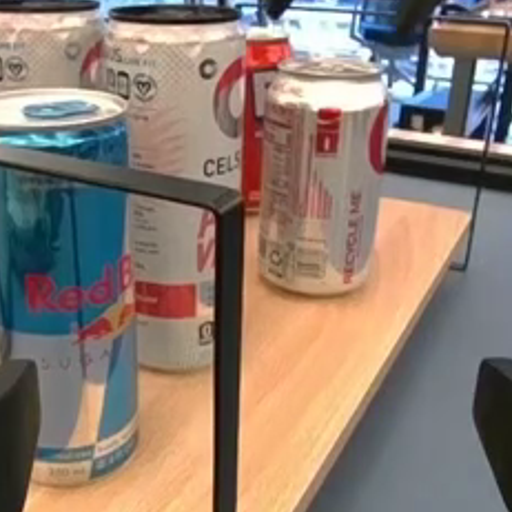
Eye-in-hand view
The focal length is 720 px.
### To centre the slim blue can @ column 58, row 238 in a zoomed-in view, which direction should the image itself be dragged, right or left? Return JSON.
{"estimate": "right"}

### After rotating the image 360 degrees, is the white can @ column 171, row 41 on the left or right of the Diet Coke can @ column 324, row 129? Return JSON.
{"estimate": "left"}

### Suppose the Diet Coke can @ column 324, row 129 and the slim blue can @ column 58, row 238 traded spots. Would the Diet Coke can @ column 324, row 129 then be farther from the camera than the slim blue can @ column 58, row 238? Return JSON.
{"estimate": "no"}

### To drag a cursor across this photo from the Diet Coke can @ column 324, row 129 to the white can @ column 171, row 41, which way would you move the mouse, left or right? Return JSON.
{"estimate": "left"}

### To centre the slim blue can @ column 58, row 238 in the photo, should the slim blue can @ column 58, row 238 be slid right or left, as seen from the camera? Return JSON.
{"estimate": "right"}

